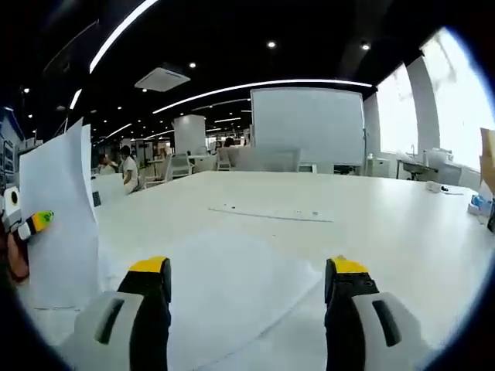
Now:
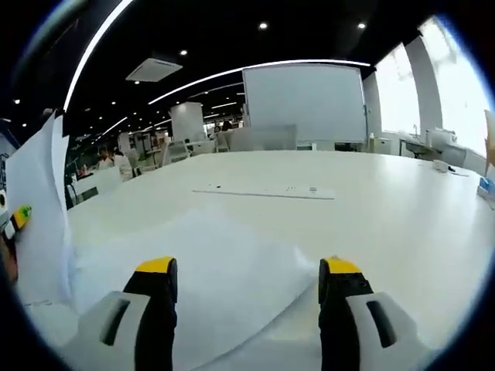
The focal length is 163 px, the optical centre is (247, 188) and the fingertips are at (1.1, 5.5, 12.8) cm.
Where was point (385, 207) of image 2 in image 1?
[383, 227]
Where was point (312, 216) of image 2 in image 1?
[316, 235]
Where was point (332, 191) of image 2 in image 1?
[334, 213]
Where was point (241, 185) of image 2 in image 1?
[250, 207]
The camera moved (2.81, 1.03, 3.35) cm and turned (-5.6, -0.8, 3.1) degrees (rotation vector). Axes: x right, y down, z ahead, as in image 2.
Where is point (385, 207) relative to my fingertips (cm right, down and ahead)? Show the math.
In image 1: (383, 227)
Lens distortion: too large to triangulate
Depth ≈ 19.7 cm
Right of the camera ≈ 22.8 cm
Down from the camera ≈ 3.2 cm
From the fingertips = (right, down, depth) - fingertips = (22.8, 3.2, 19.7) - (1.1, 5.5, 12.8) = (21.7, -2.3, 6.9) cm
Would closing now pinch that exact spot? no
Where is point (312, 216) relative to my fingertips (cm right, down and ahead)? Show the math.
In image 1: (316, 235)
Lens distortion: small
Without the rotation = (316, 235) rotated by (5.6, 0.8, -3.1) degrees = (319, 215)
Parallax in x = 319 - 312 = 7 px, too small to triangulate
Depth ≈ 21.6 cm
Right of the camera ≈ 9.2 cm
Down from the camera ≈ 3.9 cm
From the fingertips = (right, down, depth) - fingertips = (9.2, 3.9, 21.6) - (1.1, 5.5, 12.8) = (8.1, -1.6, 8.8) cm
Would closing now pinch that exact spot? no
